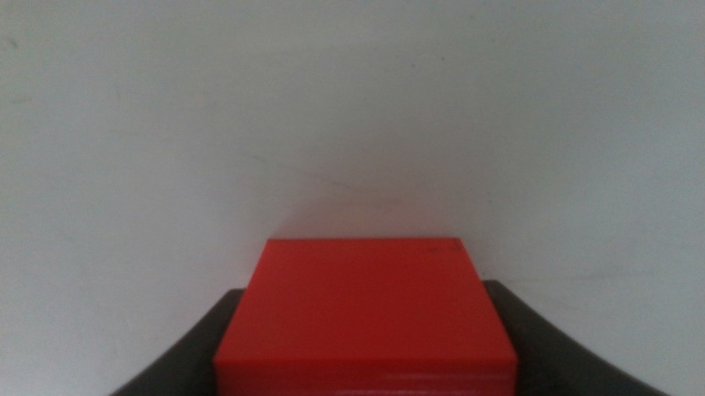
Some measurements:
what depth is point (15,356) at
1. 0.526 m
2. 0.131 m
3. 0.263 m

2.

Point (15,356) from point (421,270), distance?
1. 0.159 m
2. 0.109 m

2.

Estimate how far point (615,211) lies from point (231,303) in the physical scene.
1. 0.330 m
2. 0.182 m
3. 0.055 m
4. 0.100 m

4.

So how far away from us is point (32,107) in this picture?
1. 0.080 m
2. 0.114 m

2.

am i right that point (615,211) is further from camera than point (271,380)
1. No
2. Yes

2.

